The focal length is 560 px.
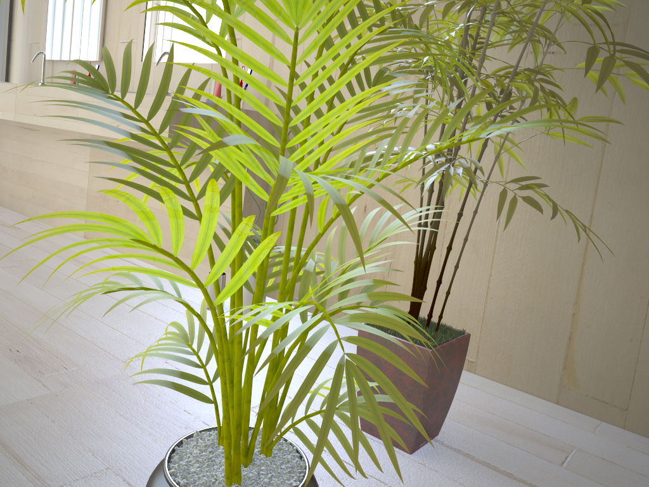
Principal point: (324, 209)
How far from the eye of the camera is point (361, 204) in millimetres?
2104

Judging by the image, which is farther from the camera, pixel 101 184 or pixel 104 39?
pixel 104 39

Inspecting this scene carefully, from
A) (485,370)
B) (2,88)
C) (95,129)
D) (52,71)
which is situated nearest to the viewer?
(485,370)

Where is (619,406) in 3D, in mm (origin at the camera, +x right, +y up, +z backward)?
(829, -551, -1576)

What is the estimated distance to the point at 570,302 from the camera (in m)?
1.65

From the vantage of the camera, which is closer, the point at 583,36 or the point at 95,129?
the point at 583,36

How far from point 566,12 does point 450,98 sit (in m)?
0.54

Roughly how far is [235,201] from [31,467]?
29.6 inches

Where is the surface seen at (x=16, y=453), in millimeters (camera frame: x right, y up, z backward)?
(-609, -482, -1109)

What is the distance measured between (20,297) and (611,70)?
197 centimetres

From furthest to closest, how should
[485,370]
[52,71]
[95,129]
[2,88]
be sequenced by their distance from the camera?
1. [52,71]
2. [2,88]
3. [95,129]
4. [485,370]

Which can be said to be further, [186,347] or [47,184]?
[47,184]

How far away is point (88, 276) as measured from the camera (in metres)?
2.37

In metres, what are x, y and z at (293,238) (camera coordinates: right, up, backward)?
(-0.13, -0.12, -2.32)

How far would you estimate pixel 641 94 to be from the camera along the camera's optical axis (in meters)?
1.53

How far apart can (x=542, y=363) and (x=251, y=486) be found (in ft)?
4.00

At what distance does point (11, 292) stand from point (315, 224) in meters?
1.15

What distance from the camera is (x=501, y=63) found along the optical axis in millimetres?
1770

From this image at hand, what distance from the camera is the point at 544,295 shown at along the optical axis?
1699 mm

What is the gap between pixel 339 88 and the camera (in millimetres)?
653

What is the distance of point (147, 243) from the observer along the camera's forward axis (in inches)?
23.6

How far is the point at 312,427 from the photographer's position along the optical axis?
0.80m

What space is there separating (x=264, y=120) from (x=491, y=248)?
106 cm
